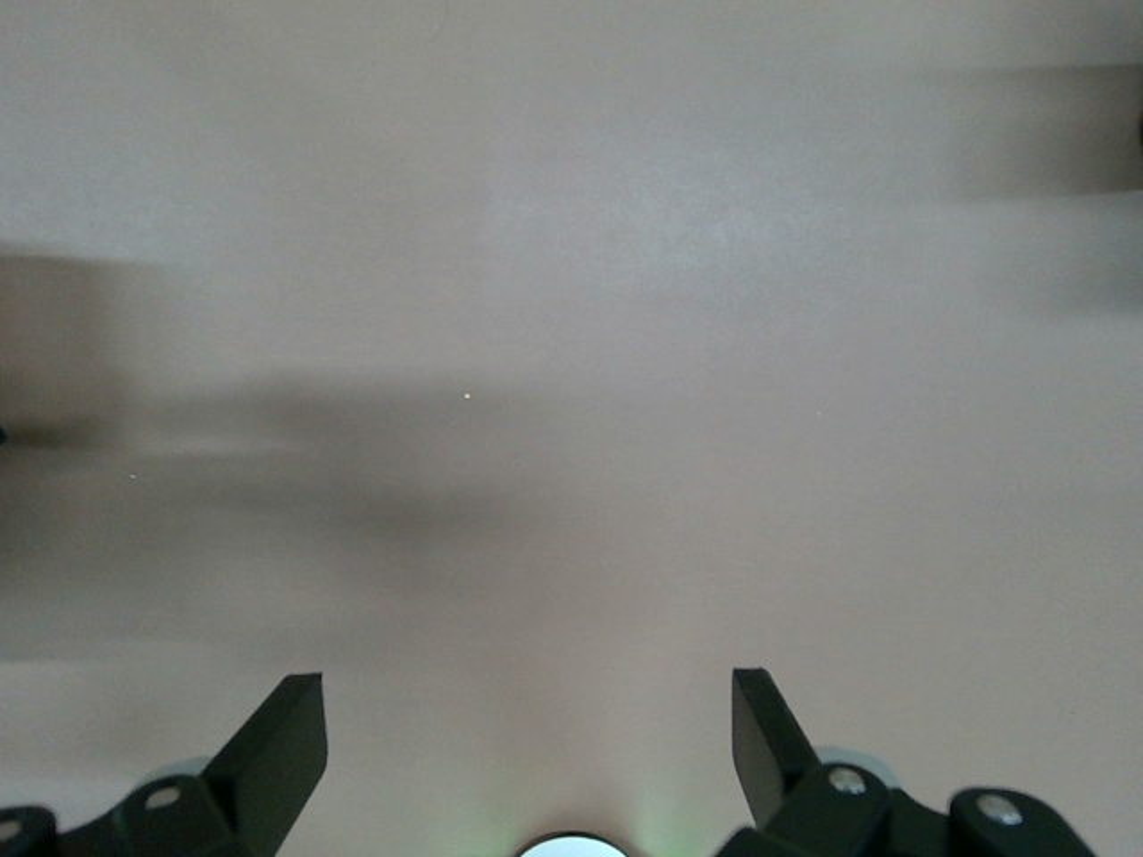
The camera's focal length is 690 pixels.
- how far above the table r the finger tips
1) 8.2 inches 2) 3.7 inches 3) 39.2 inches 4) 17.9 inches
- 4
